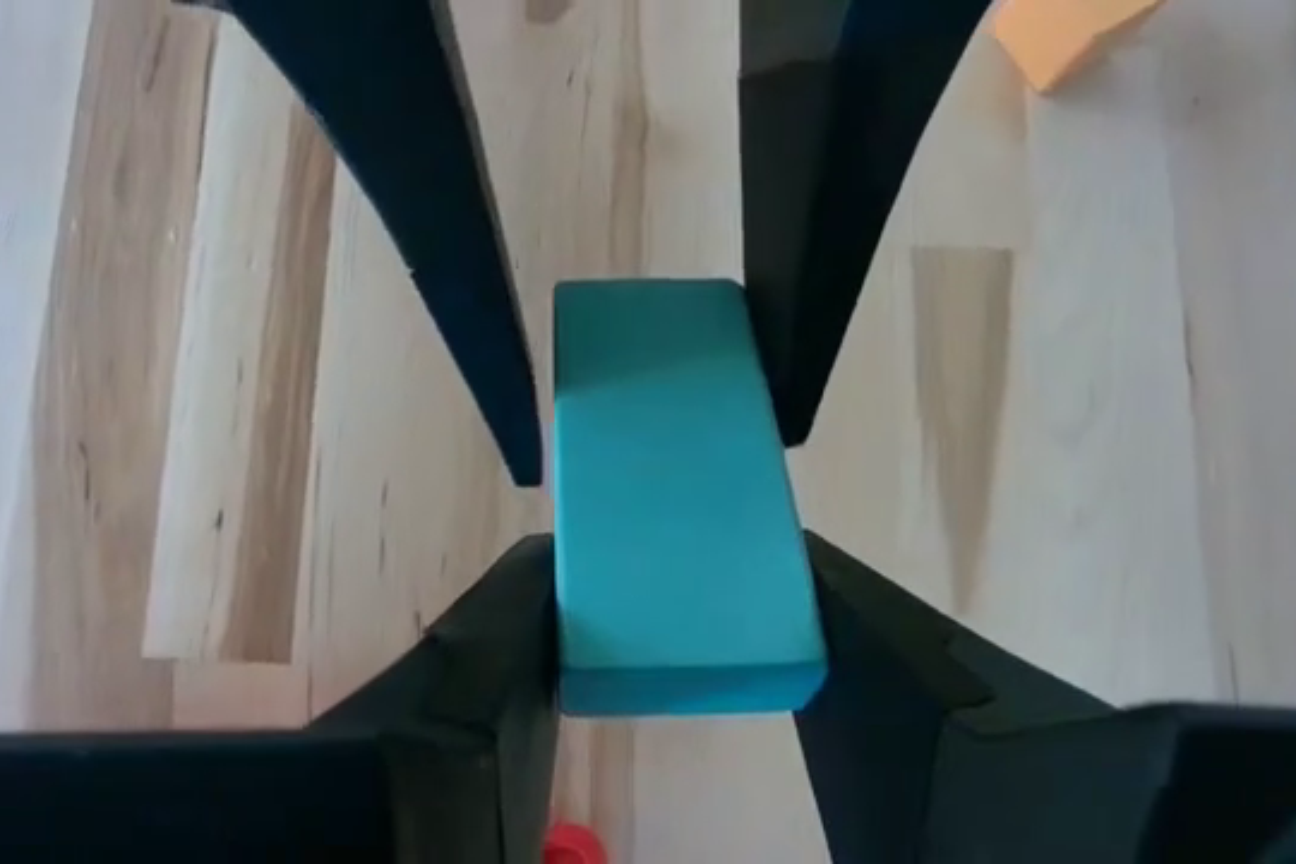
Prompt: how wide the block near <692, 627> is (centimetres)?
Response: about 2.7cm

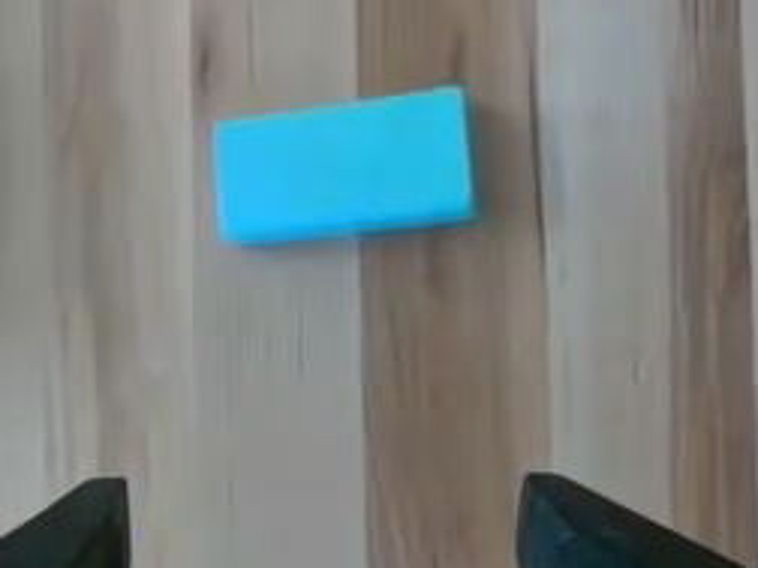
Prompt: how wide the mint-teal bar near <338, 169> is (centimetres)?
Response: about 3.0cm

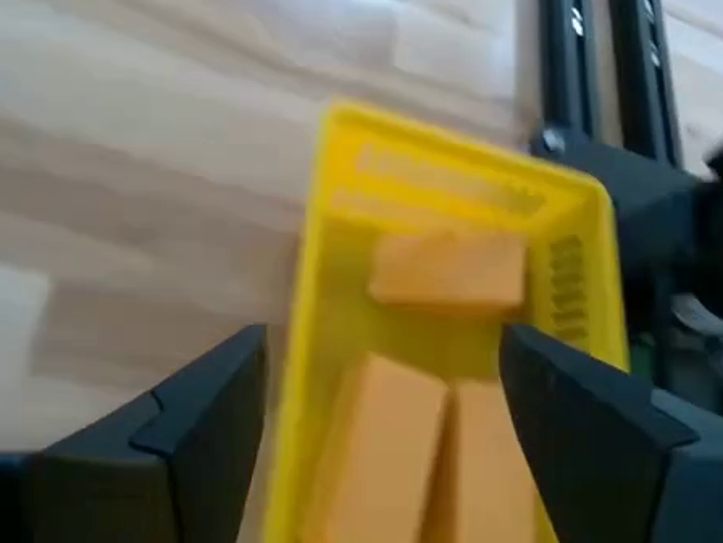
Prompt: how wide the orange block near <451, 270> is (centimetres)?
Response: about 3.3cm

